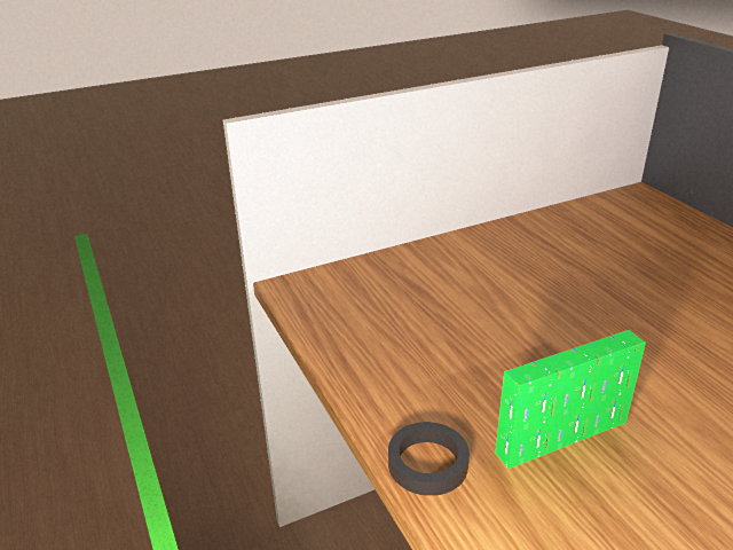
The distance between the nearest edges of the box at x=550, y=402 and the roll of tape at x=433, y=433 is 39 mm.
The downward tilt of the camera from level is 32 degrees.
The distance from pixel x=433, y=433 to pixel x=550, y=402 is 162 mm.
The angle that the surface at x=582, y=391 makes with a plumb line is 0 degrees.
